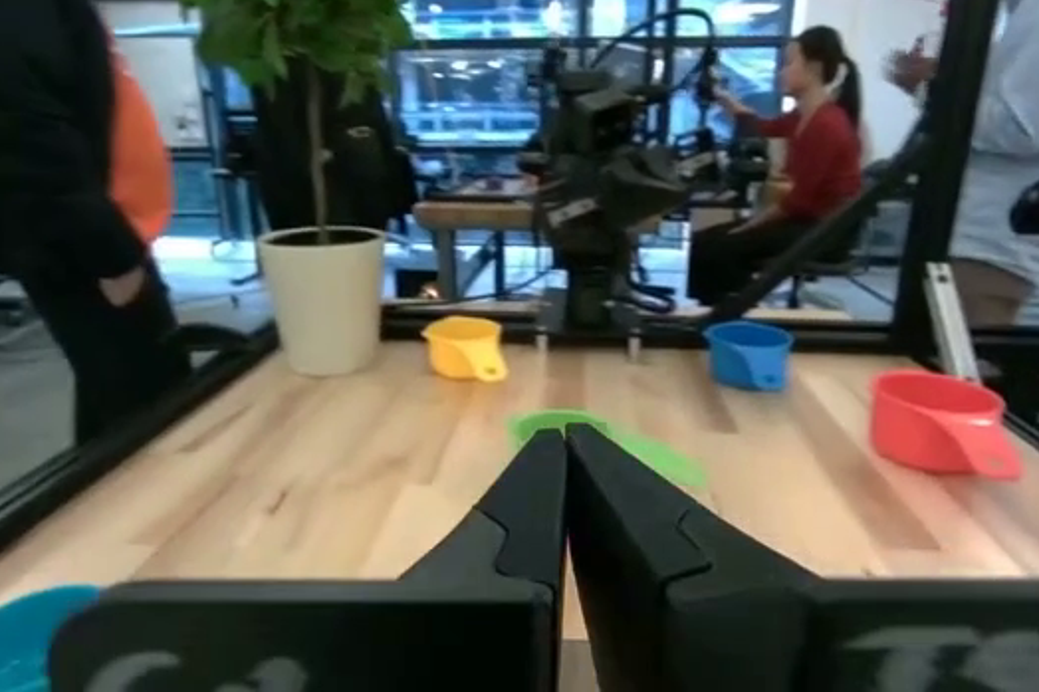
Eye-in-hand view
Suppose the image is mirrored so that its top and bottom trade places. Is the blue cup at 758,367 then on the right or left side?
right
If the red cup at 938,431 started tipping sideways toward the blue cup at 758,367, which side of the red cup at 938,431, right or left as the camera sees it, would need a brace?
left
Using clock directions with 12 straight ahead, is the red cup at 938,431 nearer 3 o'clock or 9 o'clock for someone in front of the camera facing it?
9 o'clock
